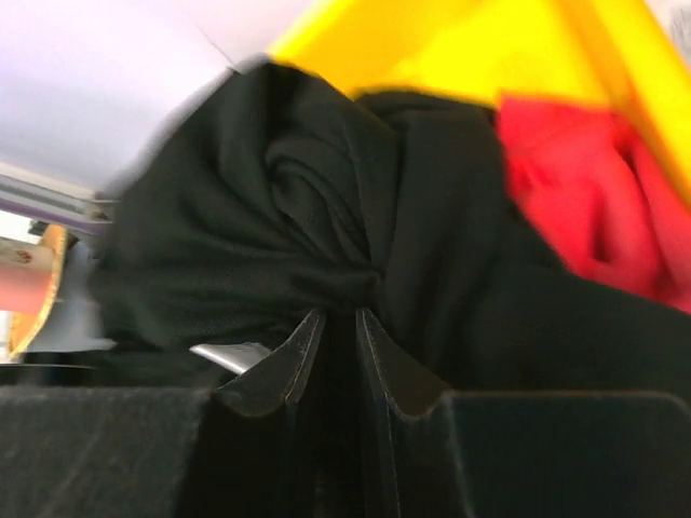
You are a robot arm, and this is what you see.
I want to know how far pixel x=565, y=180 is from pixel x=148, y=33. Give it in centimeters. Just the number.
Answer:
38.2
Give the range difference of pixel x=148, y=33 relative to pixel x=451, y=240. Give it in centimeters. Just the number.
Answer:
25.5
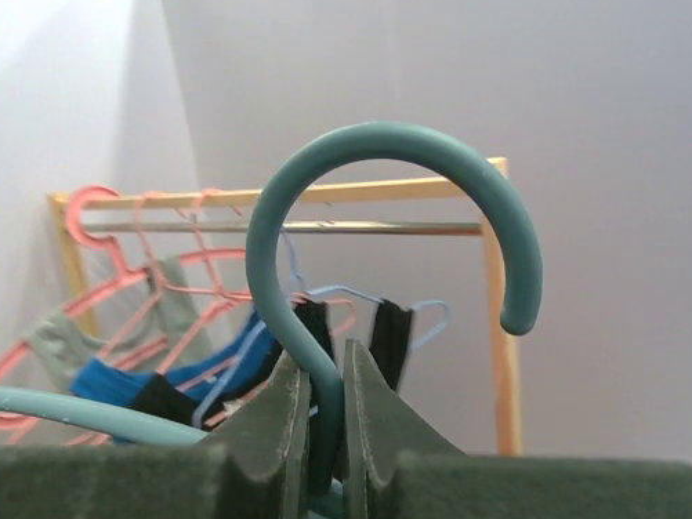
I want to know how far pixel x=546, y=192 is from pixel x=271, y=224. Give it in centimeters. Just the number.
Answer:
57.5
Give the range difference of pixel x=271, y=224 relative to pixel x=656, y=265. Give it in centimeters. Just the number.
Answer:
-47.1
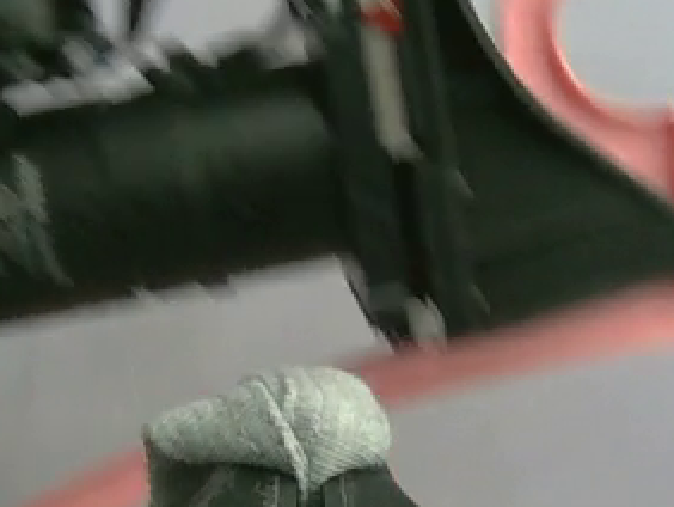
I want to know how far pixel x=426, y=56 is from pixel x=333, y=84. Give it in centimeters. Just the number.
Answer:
2.4
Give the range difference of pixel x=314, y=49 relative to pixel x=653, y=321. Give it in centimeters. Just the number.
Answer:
-3.7
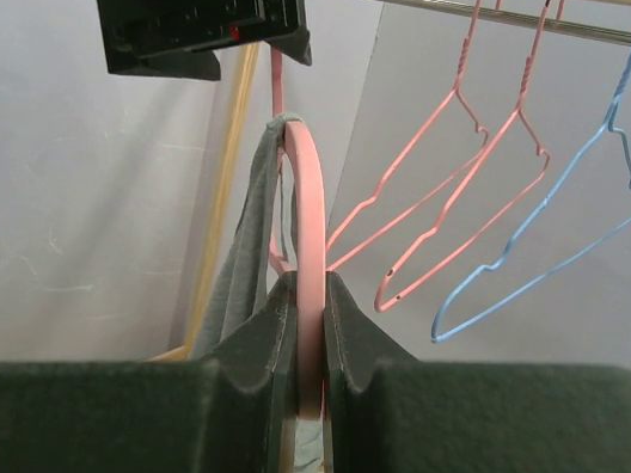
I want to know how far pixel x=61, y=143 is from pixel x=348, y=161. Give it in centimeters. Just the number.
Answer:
49.3
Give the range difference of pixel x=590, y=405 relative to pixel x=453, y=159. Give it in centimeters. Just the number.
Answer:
-69.5
